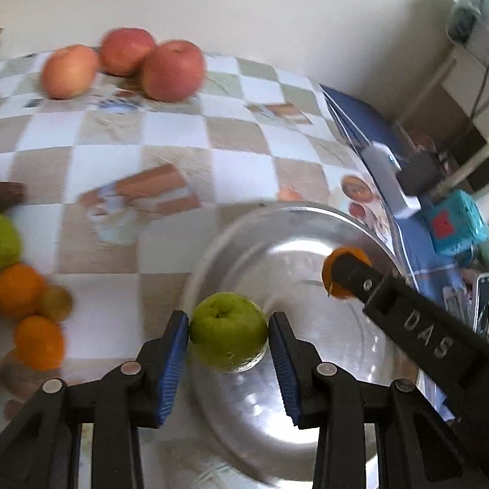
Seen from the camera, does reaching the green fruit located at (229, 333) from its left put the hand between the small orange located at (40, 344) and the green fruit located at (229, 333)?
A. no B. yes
B

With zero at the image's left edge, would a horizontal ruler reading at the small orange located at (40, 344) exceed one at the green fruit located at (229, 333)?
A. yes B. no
B

